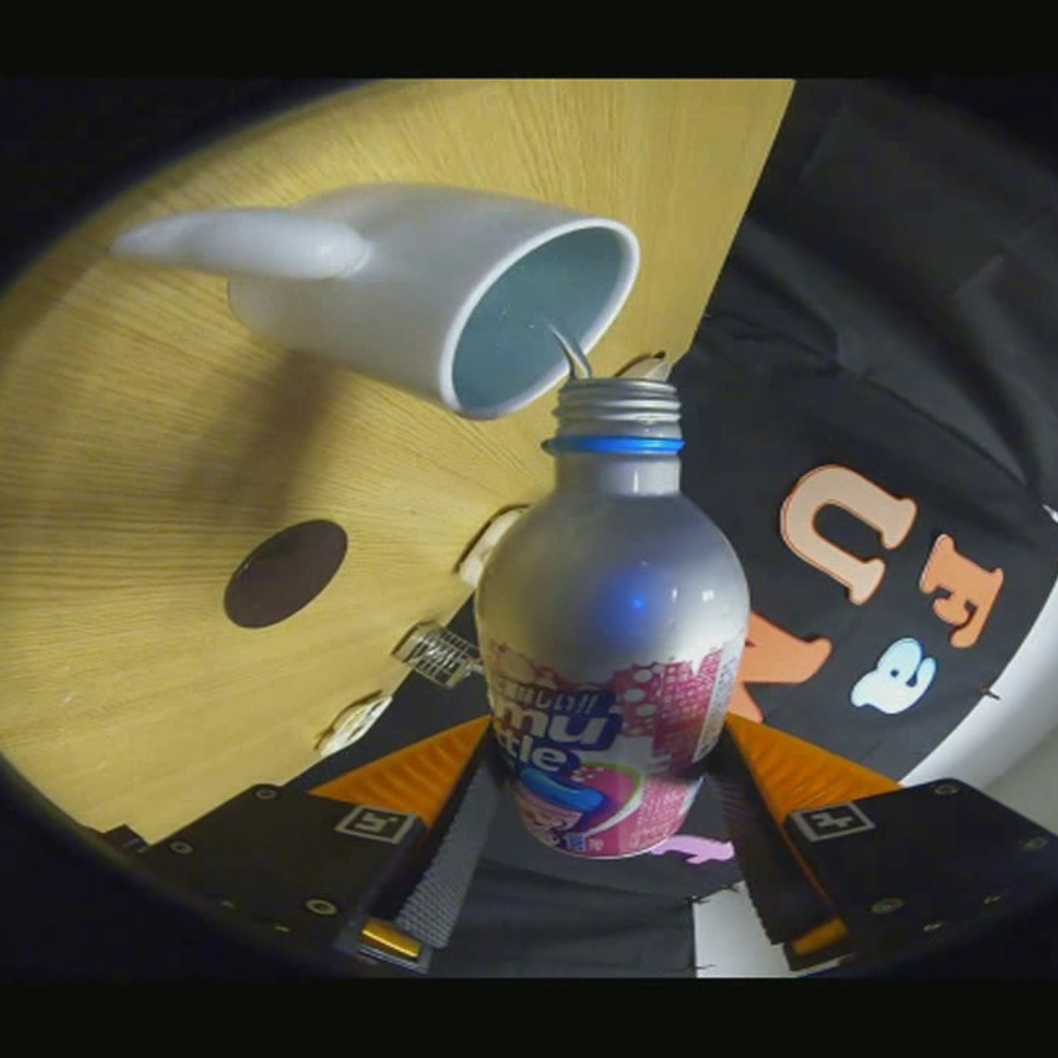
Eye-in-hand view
(1) Quick one: is the bottle @ column 610, row 589 under 4 centimetres wide? Return a boolean.
Solution: false
